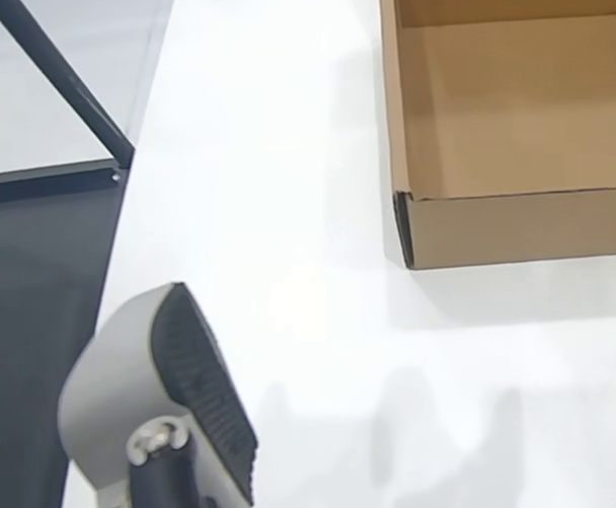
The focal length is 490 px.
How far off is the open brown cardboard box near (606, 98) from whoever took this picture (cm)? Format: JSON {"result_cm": 29.6}
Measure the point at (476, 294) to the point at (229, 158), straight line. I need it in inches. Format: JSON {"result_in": 7.2}
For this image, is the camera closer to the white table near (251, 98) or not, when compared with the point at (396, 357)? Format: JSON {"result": false}
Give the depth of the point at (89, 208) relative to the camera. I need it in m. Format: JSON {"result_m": 0.628}
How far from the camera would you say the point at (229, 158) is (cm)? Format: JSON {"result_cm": 33.4}
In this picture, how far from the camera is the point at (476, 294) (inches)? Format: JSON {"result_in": 9.8}
